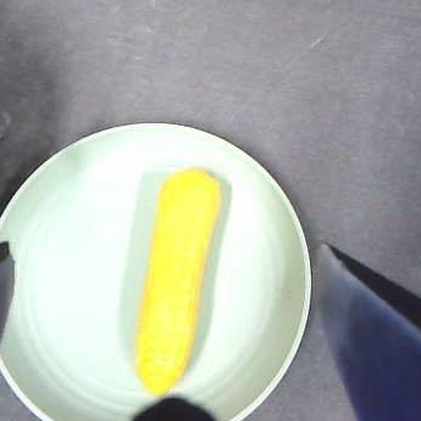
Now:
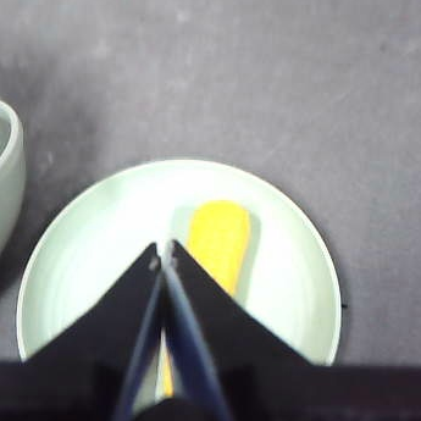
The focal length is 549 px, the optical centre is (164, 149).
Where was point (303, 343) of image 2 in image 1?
[272, 315]
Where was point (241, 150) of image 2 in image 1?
[210, 106]
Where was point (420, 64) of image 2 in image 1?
[400, 3]
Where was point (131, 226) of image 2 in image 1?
[97, 194]
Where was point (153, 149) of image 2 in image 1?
[117, 106]
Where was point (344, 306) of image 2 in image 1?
[314, 274]
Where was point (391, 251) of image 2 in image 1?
[362, 214]
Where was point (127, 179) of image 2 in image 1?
[90, 146]
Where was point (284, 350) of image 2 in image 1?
on the gripper
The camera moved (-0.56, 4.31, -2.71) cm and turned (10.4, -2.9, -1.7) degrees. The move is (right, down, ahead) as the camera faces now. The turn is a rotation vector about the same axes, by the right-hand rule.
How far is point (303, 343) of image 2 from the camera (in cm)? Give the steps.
In image 1: (272, 315)
Lens distortion: small
With the camera's turn undone = (272, 315) rotated by (-10.4, 2.9, 1.7) degrees = (304, 438)
Disparity in y = 438 - 343 = 95 px
Pixels from centre = 438 - 149 = 289 px
Depth = (focal length * move down - pixels from centre * move ahead) / disparity = (549 * 4.31 - 289 * (-2.71)) / 95 = (2366.19 - (-783.19)) / 95 = 3149.38 / 95 = 33.2 cm
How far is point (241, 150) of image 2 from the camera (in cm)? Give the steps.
In image 1: (210, 106)
Lens distortion: small
With the camera's turn undone = (210, 106) rotated by (-10.4, 2.9, 1.7) degrees = (238, 208)
Disparity in y = 208 - 150 = 58 px
Pixels from centre = 208 - 149 = 59 px
Depth = (focal length * move down - pixels from centre * move ahead) / disparity = (549 * 4.31 - 59 * (-2.71)) / 58 = (2366.19 - (-159.89)) / 58 = 2526.08 / 58 = 43.6 cm
